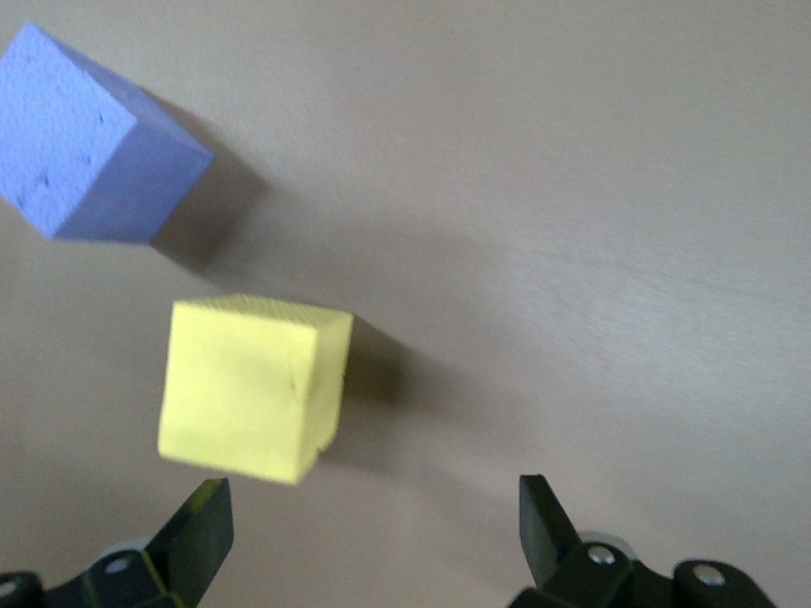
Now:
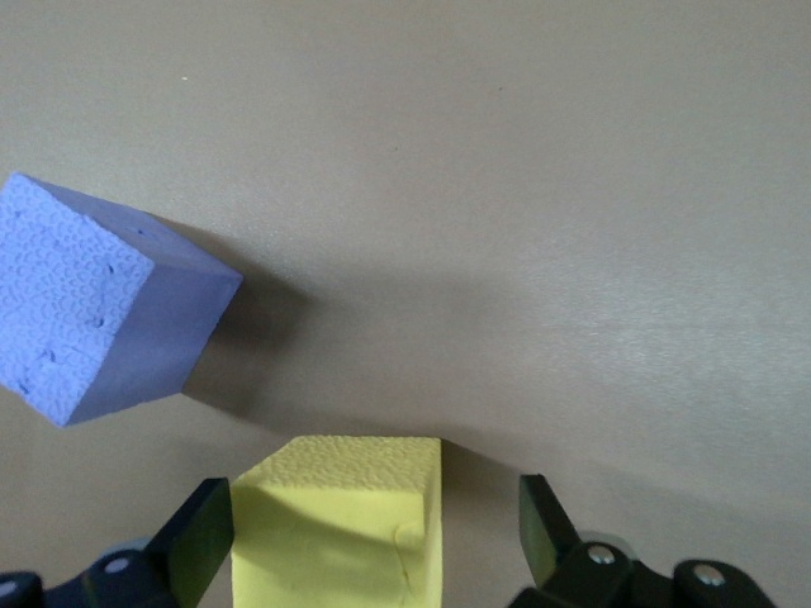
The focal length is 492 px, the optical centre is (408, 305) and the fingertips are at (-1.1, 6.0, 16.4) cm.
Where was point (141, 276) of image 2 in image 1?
[124, 128]
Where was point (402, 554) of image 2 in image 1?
[294, 371]
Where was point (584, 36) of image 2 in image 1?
out of view
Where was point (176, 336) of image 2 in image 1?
[151, 190]
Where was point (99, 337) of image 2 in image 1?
[85, 172]
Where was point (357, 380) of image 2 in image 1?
[296, 258]
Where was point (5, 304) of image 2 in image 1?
[11, 132]
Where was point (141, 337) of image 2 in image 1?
[120, 181]
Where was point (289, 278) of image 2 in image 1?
[252, 163]
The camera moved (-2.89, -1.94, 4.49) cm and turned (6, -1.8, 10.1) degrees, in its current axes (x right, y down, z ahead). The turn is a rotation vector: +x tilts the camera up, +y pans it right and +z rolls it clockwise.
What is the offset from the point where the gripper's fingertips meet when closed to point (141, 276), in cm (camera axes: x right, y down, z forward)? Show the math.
Match in image 1: (124, 128)
Lens distortion: too large to triangulate
Depth ≈ 14.8 cm
Right of the camera = (x − centre x) × depth ÷ focal length = (141 − 408) × 14.8 ÷ 492 = -8.0 cm
Down from the camera = (y − centre y) × depth ÷ focal length = (276 − 305) × 14.8 ÷ 492 = -0.9 cm
Offset = (right, down, depth) − fingertips = (-8.0, -0.9, 14.8) − (-1.1, 6.0, 16.4) = (-6.9, -6.9, -1.6) cm
Would the fingertips close on that exact spot? no
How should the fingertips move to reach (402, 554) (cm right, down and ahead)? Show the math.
Match in image 1: (294, 371)
Lens distortion: small
With the camera's turn undone = (294, 371) rotated by (-6, 1.8, -10.1) degrees = (326, 442)
Disparity in y = 442 − 554 = -112 px
Pixels from centre = 442 − 305 = 137 px
Depth = (focal length × move down − pixels from centre × move ahead) ÷ disparity = (492 × (-1.94) − 137 × 4.49) ÷ (-112) = (-954.48 − 615.13) ÷ (-112) = -1569.61 ÷ (-112) = 14.0 cm
Right of the camera = (x − centre x) × depth ÷ focal length = (402 − 408) × 14.0 ÷ 492 = -0.2 cm
Down from the camera = (y − centre y) × depth ÷ focal length = (554 − 305) × 14.0 ÷ 492 = 7.1 cm
Offset = (right, down, depth) − fingertips = (-0.2, 7.1, 14.0) − (-1.1, 6.0, 16.4) = (0.9, 1.1, -2.4) cm
Would the fingertips close on that exact spot? maybe
